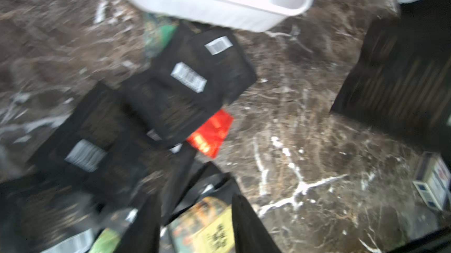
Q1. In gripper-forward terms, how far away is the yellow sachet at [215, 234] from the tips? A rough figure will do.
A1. 4 centimeters

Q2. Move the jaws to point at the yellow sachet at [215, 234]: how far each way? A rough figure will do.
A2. 1 centimeter right; 10 centimeters down

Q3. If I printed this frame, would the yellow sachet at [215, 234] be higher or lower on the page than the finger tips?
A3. lower

